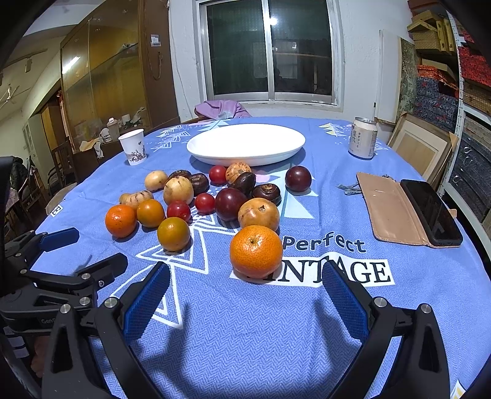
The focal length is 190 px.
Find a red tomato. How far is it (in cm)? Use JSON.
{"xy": [205, 201], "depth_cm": 23.6}
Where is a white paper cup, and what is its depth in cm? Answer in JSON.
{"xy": [132, 140], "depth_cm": 38.9}
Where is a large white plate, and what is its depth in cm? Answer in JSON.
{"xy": [256, 144], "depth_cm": 42.6}
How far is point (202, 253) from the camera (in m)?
0.194
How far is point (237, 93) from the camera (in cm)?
142.8
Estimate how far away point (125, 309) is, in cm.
6.1
